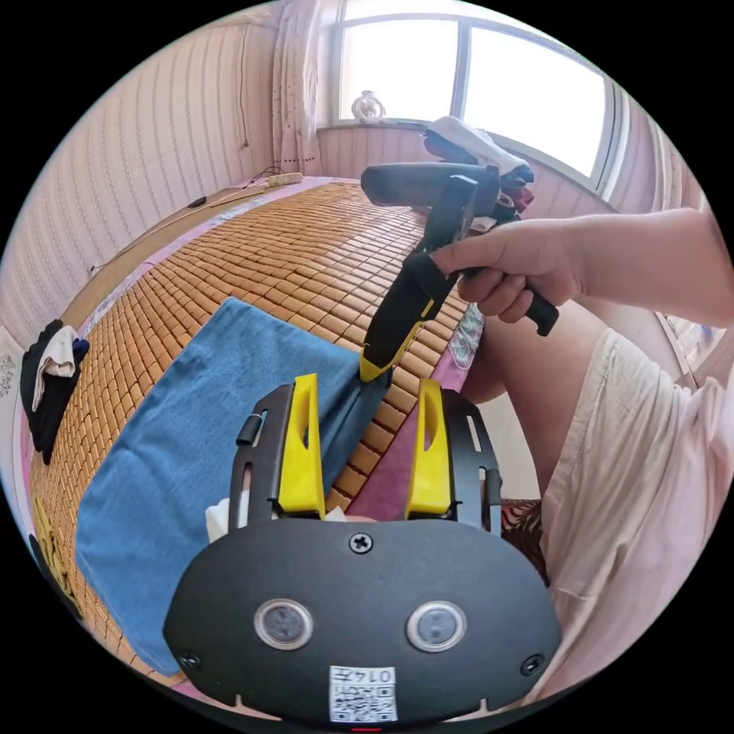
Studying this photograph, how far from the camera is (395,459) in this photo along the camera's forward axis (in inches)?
7.97

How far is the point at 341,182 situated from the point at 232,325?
1.05 metres

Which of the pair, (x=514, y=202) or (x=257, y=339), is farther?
(x=514, y=202)

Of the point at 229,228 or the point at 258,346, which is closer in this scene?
the point at 258,346

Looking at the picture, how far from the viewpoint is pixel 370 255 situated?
385mm

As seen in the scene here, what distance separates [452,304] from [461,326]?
40 mm

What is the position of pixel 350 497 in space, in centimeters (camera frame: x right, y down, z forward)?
(-1.8, 11.0, 17.4)

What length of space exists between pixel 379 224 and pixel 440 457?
22.89 inches

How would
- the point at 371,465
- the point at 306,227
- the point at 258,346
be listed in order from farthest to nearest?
the point at 306,227
the point at 258,346
the point at 371,465

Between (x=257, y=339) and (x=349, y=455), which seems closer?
(x=349, y=455)

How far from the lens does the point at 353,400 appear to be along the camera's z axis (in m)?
0.21

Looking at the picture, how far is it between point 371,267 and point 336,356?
215 millimetres

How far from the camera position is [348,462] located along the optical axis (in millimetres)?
191

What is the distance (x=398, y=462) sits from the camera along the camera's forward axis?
7.94 inches

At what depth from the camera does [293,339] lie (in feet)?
0.84

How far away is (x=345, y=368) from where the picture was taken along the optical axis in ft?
0.75

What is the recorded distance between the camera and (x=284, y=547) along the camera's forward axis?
42 millimetres

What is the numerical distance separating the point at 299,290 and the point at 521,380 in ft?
1.17

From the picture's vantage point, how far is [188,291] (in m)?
0.34

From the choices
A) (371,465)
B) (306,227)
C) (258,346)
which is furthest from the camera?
(306,227)

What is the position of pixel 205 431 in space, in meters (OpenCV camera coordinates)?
(-0.178, 0.062, 0.187)

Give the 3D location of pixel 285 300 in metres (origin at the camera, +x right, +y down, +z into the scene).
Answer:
(-0.132, -0.114, 0.308)

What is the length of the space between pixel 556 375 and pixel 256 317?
0.39m
